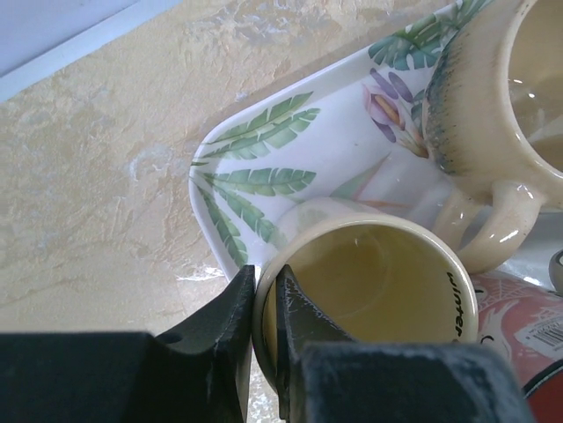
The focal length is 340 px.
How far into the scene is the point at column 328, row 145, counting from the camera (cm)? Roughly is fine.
21 cm.
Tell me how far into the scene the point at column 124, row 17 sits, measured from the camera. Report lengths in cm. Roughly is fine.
22 cm.
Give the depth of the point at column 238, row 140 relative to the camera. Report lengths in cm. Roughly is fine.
22 cm.
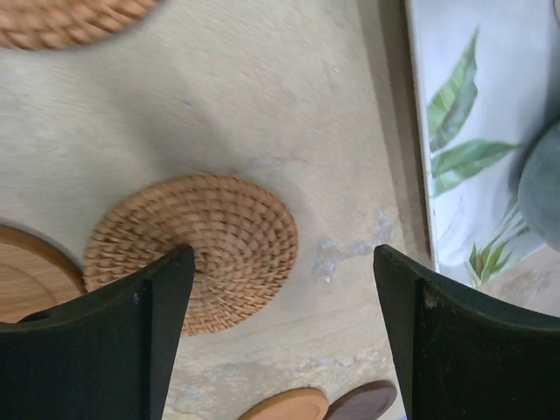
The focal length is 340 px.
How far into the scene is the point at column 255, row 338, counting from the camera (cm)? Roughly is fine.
22 cm.
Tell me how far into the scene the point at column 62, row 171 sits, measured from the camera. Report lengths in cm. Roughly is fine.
12 cm.
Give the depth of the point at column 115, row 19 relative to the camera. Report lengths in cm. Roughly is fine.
10 cm.
